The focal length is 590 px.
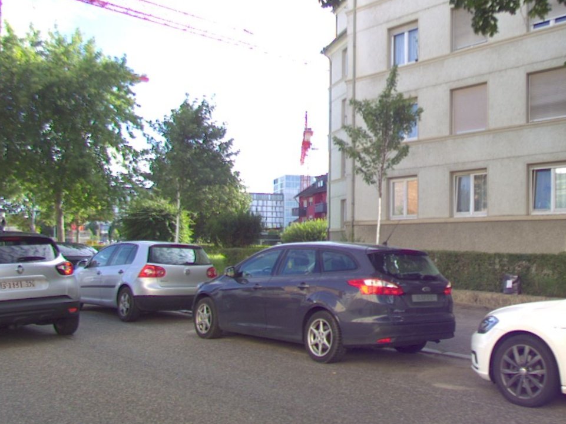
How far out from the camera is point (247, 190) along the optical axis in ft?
156

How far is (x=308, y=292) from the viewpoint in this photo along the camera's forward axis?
7.26 metres

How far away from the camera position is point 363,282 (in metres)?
6.63

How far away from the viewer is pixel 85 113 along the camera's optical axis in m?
27.7

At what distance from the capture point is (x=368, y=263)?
6828 mm

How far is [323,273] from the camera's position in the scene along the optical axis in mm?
7175

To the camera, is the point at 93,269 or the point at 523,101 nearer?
the point at 93,269

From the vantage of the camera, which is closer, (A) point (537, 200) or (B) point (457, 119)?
(A) point (537, 200)

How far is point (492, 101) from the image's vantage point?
1979 centimetres

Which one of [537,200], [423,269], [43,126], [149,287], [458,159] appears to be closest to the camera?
[423,269]

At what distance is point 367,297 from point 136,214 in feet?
92.2

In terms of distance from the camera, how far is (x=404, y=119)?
43.4ft

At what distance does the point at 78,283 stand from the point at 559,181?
1559 centimetres

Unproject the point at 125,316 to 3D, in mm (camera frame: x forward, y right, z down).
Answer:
(11088, -2738, 1830)

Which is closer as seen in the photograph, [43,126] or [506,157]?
[506,157]

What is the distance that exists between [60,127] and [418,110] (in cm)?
1912

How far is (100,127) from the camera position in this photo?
2738 cm

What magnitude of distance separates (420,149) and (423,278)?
16.2 metres

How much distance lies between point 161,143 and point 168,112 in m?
1.14

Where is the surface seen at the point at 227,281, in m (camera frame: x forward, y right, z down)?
(8.71, -0.76, 0.99)

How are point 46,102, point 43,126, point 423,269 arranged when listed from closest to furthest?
point 423,269, point 46,102, point 43,126

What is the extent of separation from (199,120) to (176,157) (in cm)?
166

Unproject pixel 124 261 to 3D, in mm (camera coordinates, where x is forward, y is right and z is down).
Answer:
(11624, -2892, 919)
